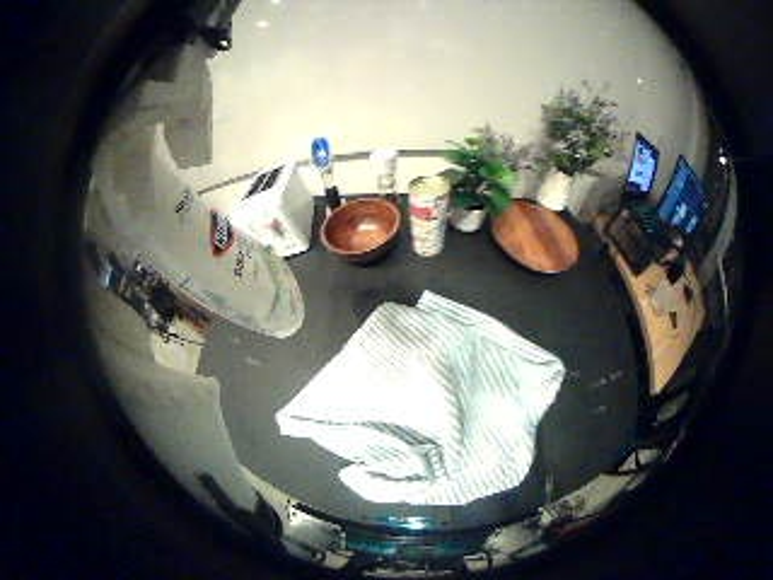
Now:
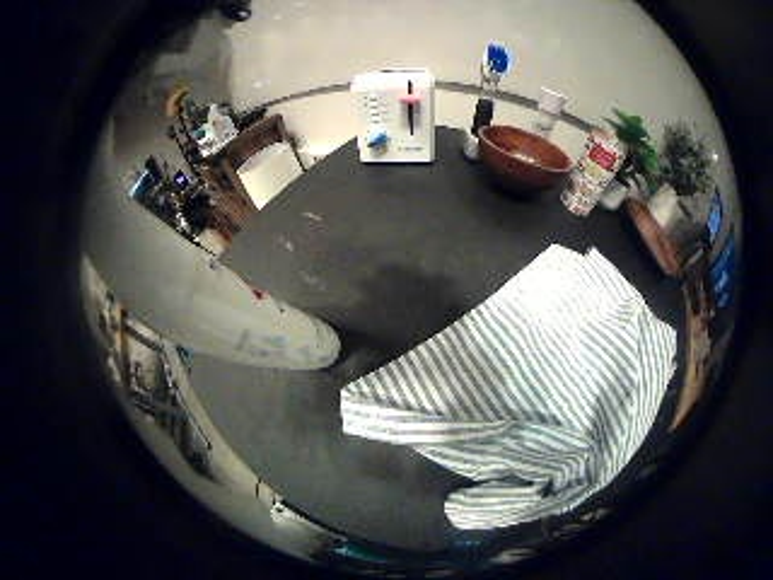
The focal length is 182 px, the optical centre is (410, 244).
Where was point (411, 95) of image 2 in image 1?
[269, 219]
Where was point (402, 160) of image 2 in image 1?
[288, 255]
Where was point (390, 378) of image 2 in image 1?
[296, 405]
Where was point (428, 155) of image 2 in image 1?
[303, 246]
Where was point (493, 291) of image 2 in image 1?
[343, 348]
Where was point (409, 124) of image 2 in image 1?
[279, 233]
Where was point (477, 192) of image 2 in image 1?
[338, 269]
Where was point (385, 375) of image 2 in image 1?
[294, 404]
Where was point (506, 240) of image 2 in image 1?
[353, 307]
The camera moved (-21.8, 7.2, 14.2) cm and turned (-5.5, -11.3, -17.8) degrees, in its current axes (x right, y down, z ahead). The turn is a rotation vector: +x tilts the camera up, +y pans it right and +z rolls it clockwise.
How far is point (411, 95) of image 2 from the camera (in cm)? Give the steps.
Same point in image 1: (269, 219)
Lens distortion: too large to triangulate
Depth by eye ≈ 25.6 cm
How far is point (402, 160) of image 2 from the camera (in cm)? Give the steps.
Same point in image 1: (288, 255)
Lens distortion: too large to triangulate
Depth by eye ≈ 36.7 cm
